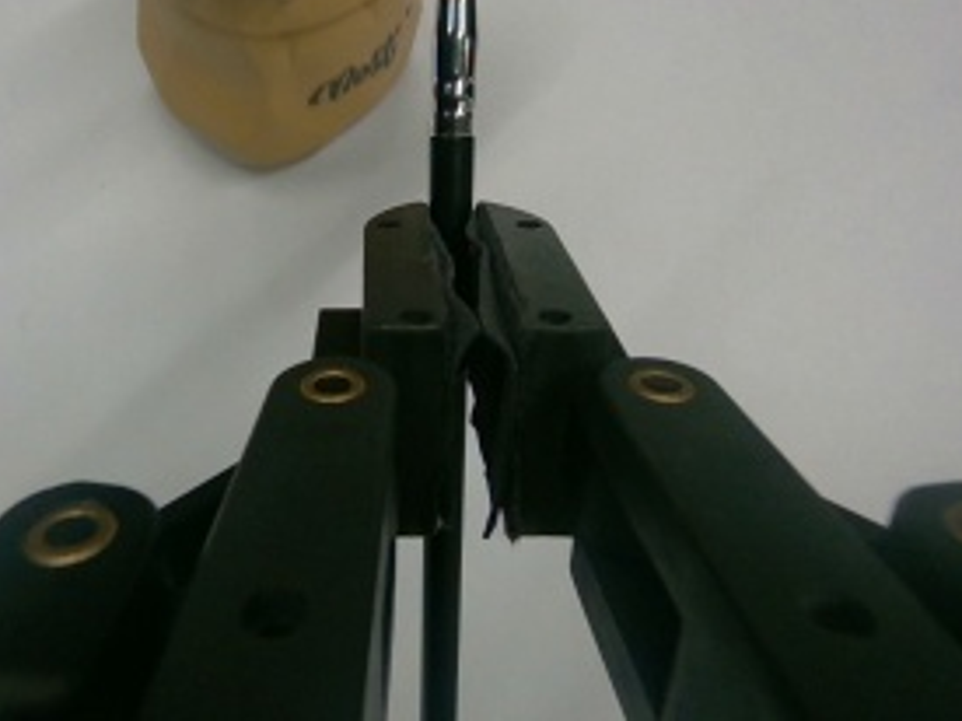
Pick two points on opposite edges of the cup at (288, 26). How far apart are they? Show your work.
True span ≈ 7.6 cm
Endpoints: (138, 26), (414, 26)
Span in pixels = 414 - 138 = 276 px
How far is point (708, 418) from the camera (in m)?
0.065
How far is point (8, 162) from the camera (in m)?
0.233
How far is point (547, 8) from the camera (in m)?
0.266
